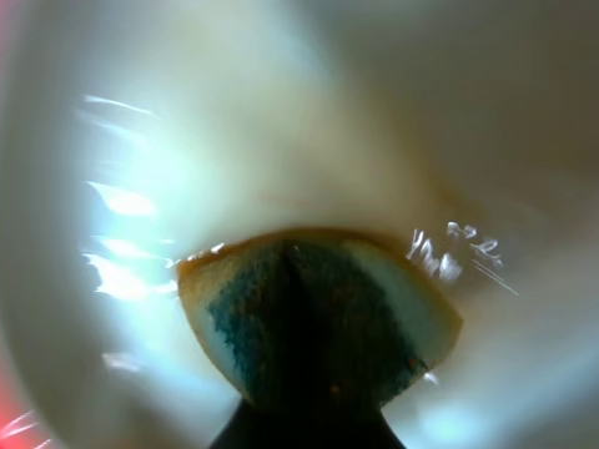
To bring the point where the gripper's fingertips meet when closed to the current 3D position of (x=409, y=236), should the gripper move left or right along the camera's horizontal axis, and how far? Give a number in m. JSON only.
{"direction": "right", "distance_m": 0.022}

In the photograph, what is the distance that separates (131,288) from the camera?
0.087 metres

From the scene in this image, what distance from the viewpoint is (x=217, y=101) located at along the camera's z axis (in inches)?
2.83

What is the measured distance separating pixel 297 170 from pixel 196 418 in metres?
0.072

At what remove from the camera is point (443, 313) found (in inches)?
3.86

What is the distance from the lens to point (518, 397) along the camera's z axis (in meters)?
0.112

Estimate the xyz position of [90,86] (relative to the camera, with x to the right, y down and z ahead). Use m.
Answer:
(-0.035, -0.023, 0.069)

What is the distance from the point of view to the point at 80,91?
2.71 inches

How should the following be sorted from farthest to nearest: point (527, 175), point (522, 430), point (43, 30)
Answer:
point (522, 430) > point (527, 175) > point (43, 30)

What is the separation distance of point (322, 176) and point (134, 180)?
3.6cm

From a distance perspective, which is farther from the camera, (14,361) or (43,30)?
(14,361)

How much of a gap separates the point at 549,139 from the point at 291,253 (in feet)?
0.189

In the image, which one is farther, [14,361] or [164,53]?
[14,361]

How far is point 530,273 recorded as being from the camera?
9.8 cm

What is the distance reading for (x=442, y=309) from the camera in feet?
0.320

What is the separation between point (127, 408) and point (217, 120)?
76 mm

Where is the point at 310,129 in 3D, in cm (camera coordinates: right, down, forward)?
(0.2, -1.8, 7.6)

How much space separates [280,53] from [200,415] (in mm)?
91

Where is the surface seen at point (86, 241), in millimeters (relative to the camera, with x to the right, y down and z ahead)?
(-42, 3, 82)

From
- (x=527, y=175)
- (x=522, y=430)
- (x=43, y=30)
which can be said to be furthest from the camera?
(x=522, y=430)

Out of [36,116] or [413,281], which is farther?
[413,281]

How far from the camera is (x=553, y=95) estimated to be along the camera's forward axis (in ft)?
0.247

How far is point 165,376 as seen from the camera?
98 mm

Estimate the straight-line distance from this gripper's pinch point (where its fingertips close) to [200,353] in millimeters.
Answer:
26

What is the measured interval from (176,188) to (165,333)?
3.5 cm

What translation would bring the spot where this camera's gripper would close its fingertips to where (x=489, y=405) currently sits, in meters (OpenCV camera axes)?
(0.052, 0.018, 0.017)

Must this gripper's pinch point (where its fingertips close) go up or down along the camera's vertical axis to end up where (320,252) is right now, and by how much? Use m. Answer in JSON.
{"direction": "up", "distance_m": 0.028}
